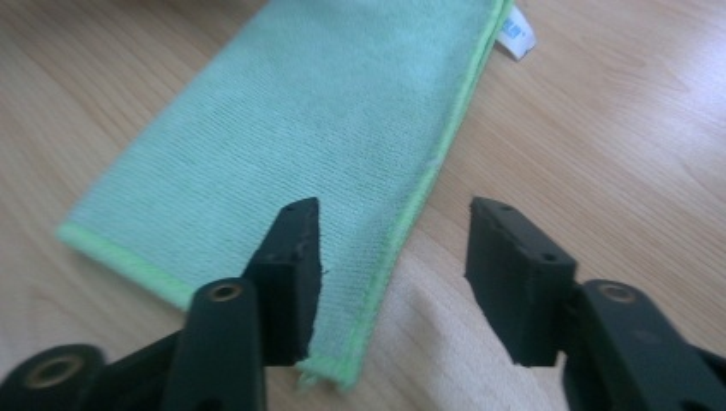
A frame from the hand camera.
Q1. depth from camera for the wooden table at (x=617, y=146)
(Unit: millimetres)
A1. roughly 177 mm

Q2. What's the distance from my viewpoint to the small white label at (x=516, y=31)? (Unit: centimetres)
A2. roughly 20.8 cm

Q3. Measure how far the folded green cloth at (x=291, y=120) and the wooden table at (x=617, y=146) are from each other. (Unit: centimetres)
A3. roughly 15.7 cm

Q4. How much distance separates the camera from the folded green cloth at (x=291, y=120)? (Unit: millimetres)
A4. roughly 179 mm

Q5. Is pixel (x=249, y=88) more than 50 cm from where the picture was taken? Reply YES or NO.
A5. NO

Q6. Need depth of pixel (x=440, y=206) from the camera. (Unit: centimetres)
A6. roughly 15.9 cm

